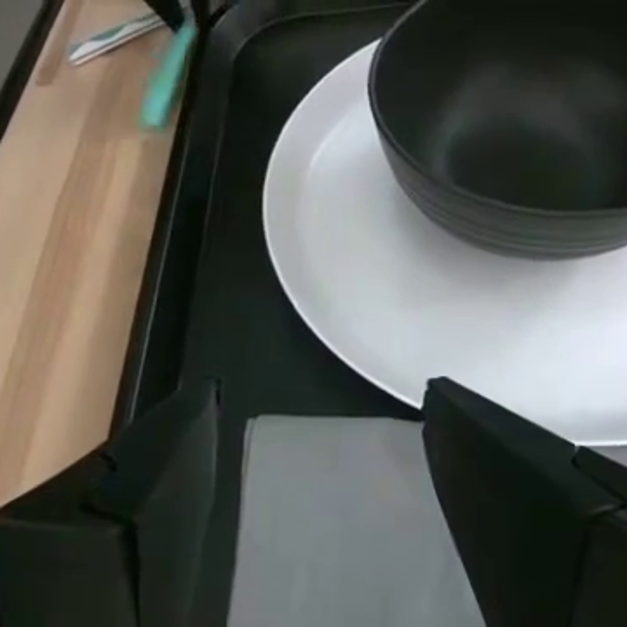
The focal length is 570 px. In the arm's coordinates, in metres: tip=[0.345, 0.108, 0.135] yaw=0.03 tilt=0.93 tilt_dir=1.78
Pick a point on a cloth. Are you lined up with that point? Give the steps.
Cloth: at (335, 525)
Going straight down, the gripper lands at: (386, 530)
Offset right in the picture ≈ -0.020 m
Offset up in the picture ≈ 0.002 m
Picture right, in the arm's axes = (cos(yaw), sin(yaw)) = (cos(0.03), sin(0.03)) = (1.000, 0.030)
Picture up, in the arm's axes = (-sin(yaw), cos(yaw)) = (-0.030, 1.000)
Move = offset right × picture right + offset up × picture up = -0.020 × (1.000, 0.030) + 0.002 × (-0.030, 1.000) = (-0.020, 0.001) m
Target = tip + move = (0.345, 0.108) + (-0.020, 0.001) = (0.325, 0.109) m
Distance to move = √((-0.020)² + 0.001²) = 0.02002 m
Lined up (within 0.02 m)? 0.02002 ≥ 0.02, so no
